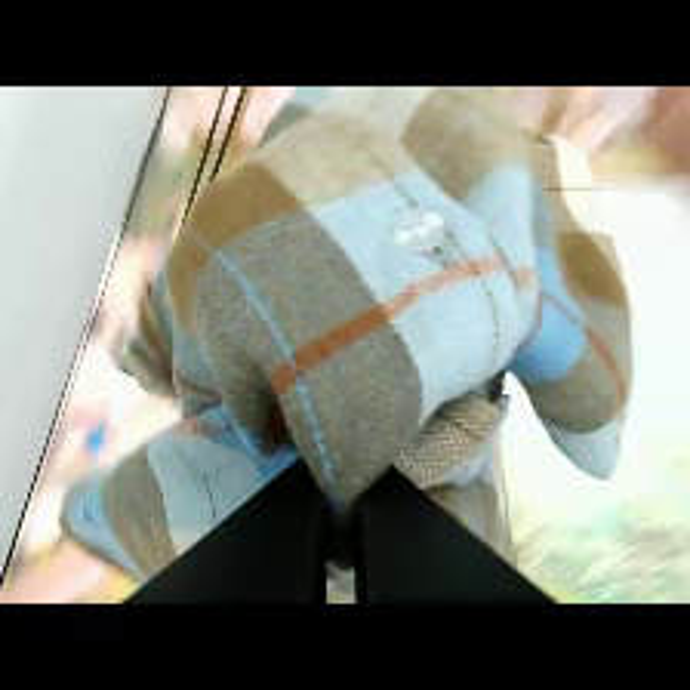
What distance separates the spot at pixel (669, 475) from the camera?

The camera is 49.2 centimeters from the spot at pixel (669, 475).

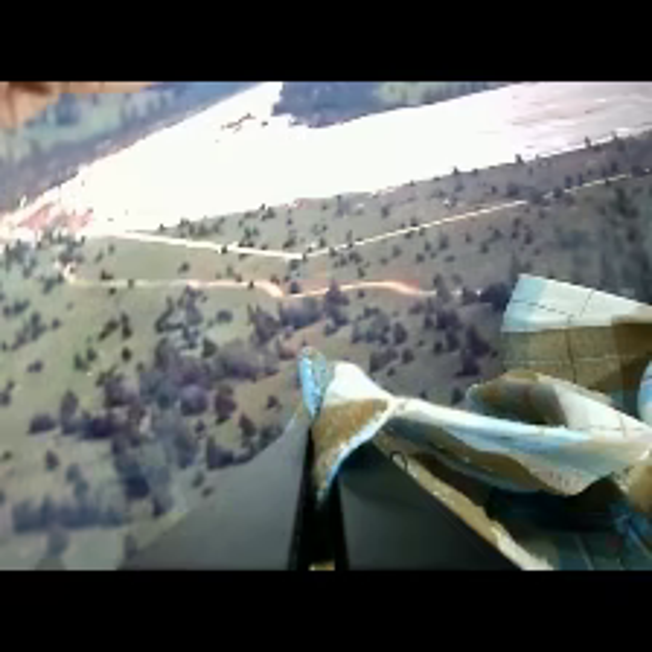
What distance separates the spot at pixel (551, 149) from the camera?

The camera is 52.5 centimeters from the spot at pixel (551, 149).

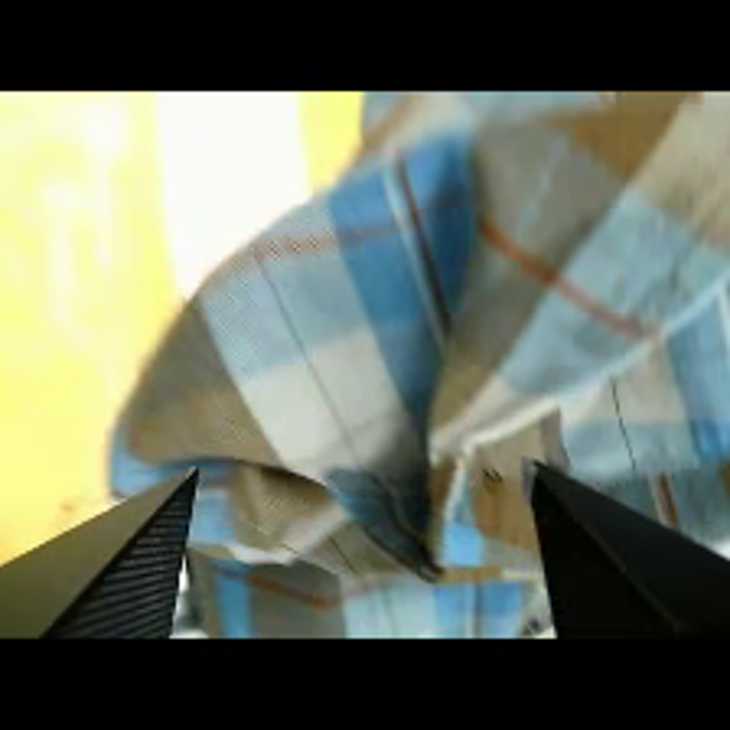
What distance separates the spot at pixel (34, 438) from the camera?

The camera is 30.6 centimeters from the spot at pixel (34, 438).

